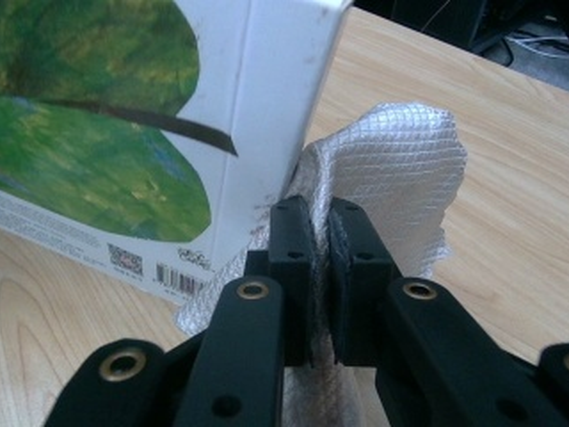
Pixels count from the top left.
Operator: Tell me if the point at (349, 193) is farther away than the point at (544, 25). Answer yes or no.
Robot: no
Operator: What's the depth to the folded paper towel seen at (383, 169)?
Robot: 11.5 centimetres
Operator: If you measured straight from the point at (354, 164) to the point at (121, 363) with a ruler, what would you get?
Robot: 7.5 centimetres
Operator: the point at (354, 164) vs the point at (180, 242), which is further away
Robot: the point at (180, 242)
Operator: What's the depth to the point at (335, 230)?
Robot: 9.2 centimetres
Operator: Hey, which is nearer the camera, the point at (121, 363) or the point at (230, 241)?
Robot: the point at (121, 363)
